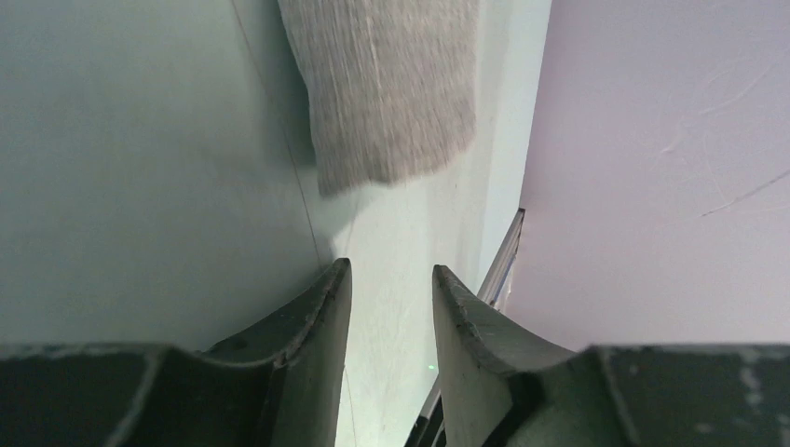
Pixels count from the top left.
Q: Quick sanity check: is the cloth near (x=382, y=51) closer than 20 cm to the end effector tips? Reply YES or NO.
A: YES
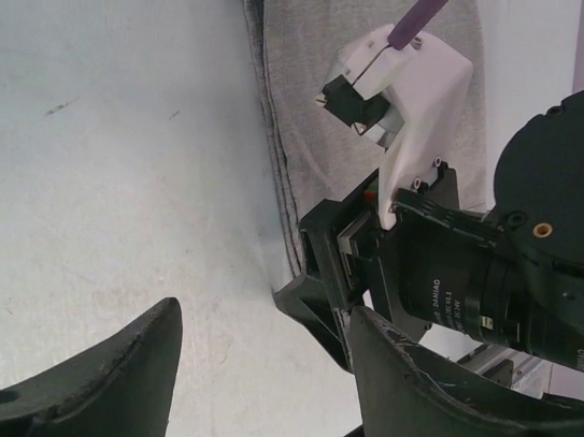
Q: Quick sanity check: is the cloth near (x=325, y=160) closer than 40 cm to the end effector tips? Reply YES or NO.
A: YES
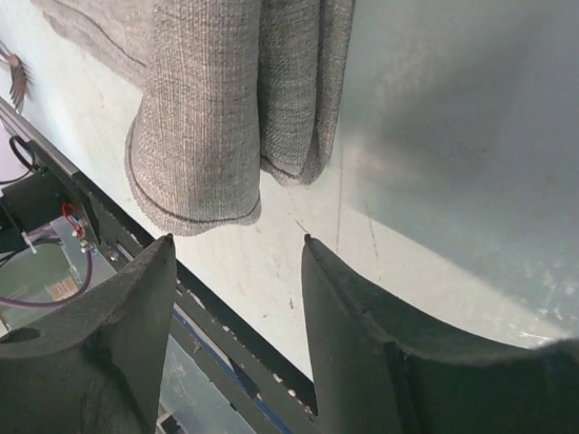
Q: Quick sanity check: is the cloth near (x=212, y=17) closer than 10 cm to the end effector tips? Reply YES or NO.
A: YES
